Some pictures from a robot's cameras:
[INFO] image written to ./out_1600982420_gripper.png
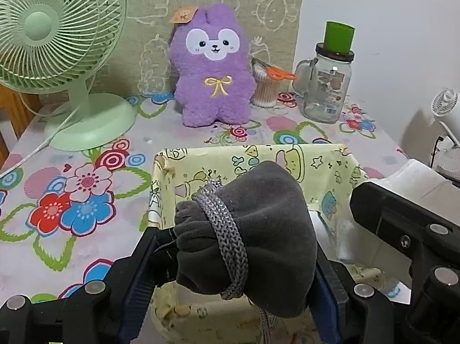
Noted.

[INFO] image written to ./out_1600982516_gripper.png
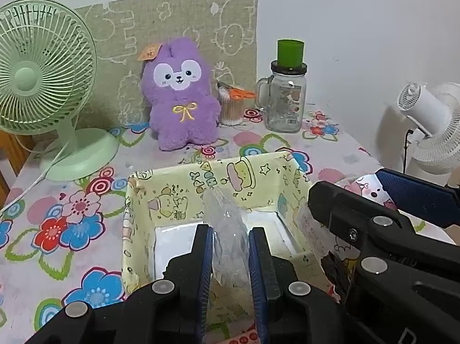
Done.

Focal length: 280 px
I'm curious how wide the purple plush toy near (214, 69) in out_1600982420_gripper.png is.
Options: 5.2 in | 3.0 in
5.2 in
